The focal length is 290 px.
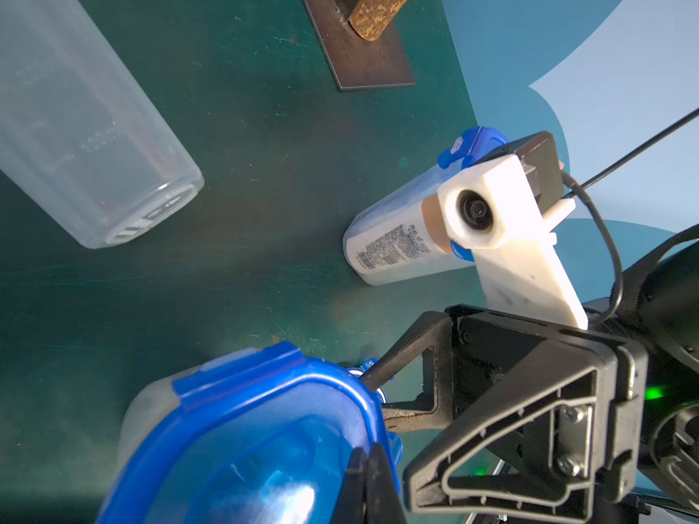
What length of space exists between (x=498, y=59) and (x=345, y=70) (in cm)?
30.8

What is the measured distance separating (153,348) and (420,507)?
0.17 metres

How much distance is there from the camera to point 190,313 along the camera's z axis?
195 millimetres

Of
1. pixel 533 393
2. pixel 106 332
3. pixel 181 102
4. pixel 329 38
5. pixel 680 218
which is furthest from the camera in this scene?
pixel 680 218

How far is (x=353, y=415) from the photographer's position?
11.0cm

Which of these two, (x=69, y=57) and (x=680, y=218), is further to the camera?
(x=680, y=218)

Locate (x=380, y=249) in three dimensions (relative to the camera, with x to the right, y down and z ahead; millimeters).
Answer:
(27, -8, 245)

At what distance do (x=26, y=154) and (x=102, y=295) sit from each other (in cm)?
7.7

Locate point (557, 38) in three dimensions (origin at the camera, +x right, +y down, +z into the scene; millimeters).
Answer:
(294, -294, 420)

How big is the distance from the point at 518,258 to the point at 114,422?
223 millimetres

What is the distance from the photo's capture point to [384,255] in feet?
0.81

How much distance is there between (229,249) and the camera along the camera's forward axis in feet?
0.71

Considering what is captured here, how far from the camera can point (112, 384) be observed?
167 millimetres

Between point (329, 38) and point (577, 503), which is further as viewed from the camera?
point (329, 38)

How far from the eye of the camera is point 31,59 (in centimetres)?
12.4

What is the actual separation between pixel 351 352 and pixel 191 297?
0.443 ft

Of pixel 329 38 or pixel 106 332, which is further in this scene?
pixel 329 38

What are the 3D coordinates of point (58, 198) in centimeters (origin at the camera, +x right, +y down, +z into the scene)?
(-11.9, -2.4, 13.0)

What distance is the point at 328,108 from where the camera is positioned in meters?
0.29

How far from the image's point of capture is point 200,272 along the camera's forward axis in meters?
0.20

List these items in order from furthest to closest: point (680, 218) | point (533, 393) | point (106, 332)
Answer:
point (680, 218)
point (106, 332)
point (533, 393)

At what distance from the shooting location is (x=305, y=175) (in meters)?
0.26

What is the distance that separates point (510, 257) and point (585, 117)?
1.479 ft
